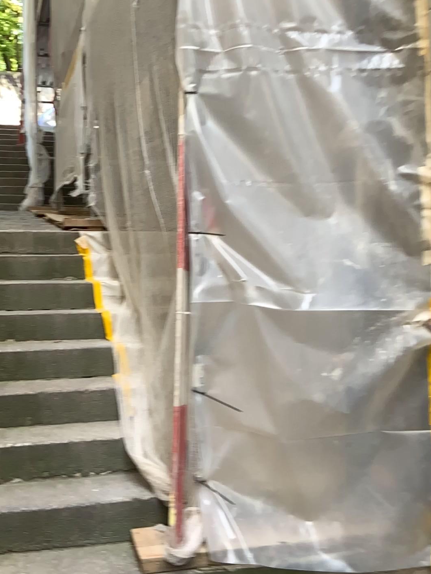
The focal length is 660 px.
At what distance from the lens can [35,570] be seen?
2305 millimetres

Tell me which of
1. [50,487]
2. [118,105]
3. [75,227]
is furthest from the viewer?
[75,227]

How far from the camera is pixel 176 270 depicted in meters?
2.56

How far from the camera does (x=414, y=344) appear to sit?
2402 millimetres

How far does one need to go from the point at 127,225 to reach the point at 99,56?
54.7 inches

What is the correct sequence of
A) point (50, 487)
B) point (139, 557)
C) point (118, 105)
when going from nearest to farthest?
point (139, 557)
point (50, 487)
point (118, 105)

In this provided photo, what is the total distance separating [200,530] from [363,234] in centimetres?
123

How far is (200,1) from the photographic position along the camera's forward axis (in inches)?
97.2

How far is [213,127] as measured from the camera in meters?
2.46

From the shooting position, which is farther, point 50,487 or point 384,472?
point 50,487

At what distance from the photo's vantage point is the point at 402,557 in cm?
242

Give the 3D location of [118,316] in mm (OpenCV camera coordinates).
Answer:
(-557, 169, 3741)

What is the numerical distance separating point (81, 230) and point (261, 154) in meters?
2.49

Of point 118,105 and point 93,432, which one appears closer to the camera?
point 93,432

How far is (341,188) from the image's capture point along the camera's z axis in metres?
2.50

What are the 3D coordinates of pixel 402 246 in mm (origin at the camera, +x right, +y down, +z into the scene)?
(694, -152, 2458)

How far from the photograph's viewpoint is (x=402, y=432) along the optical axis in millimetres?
2451

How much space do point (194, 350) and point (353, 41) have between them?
51.8 inches

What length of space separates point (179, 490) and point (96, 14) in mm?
3334

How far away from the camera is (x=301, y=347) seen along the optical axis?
240cm

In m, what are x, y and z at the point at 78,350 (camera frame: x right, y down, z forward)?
(-0.74, 0.34, 3.50)

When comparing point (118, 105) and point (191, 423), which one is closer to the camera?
point (191, 423)

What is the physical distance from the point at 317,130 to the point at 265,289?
643 millimetres
